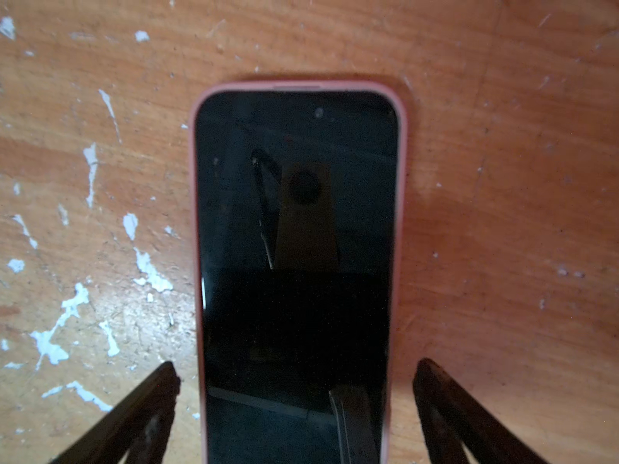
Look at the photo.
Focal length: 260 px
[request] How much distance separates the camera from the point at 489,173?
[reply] About 102 mm.
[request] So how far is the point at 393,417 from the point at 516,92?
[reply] About 130 mm.
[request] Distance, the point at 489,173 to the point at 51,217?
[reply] About 173 mm.
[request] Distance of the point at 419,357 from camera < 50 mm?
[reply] No.
